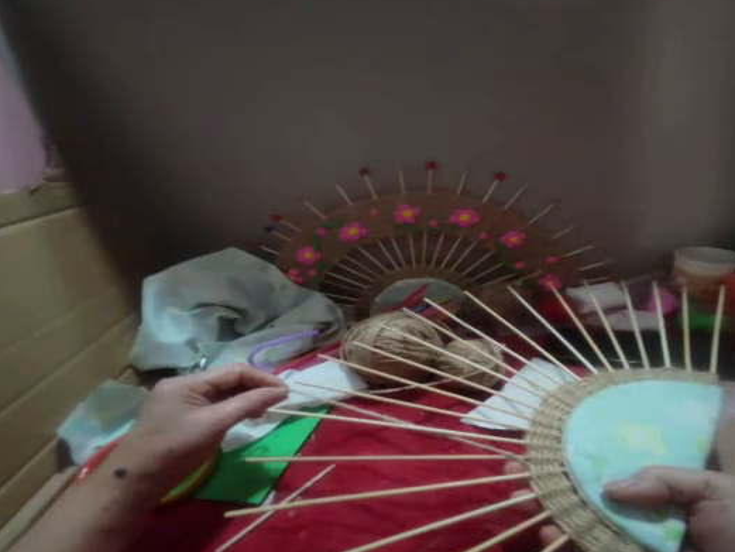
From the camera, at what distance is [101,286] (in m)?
0.48

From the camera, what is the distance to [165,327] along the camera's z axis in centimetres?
47.4

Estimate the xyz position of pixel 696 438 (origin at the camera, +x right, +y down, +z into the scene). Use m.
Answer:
(0.178, 0.117, 0.219)

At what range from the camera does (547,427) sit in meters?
0.25

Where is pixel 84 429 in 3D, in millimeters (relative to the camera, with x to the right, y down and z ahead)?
(-234, 170, 380)

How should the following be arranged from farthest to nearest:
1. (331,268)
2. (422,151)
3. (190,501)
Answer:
(331,268), (422,151), (190,501)

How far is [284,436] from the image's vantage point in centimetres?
37.0

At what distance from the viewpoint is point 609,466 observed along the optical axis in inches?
8.36

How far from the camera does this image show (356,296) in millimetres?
560

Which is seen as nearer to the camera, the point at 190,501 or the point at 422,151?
the point at 190,501

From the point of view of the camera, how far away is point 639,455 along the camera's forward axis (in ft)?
0.71

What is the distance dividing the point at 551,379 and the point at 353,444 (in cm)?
19.3

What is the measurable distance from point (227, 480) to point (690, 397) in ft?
1.08

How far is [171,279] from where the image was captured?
0.50 m

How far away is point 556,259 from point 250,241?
364mm

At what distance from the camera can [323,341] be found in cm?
49.0

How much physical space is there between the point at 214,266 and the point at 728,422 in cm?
51.7

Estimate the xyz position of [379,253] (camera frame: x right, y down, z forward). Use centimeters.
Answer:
(1.5, -3.4, 53.5)

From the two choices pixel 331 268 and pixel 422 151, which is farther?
pixel 331 268

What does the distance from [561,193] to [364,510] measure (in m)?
0.44

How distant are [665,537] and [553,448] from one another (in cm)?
6.8

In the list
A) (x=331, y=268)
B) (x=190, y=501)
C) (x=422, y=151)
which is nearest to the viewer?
(x=190, y=501)
